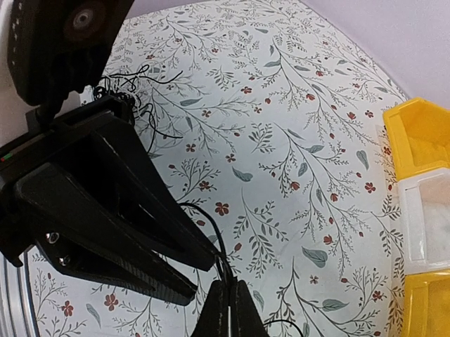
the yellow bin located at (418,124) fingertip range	387 millimeters.
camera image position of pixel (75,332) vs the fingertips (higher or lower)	Lower.
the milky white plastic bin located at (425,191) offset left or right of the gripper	Right 264 millimeters.
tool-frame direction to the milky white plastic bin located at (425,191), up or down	Down.
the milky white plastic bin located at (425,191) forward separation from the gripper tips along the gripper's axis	140 millimeters.
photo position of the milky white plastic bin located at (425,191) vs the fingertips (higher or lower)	Higher.
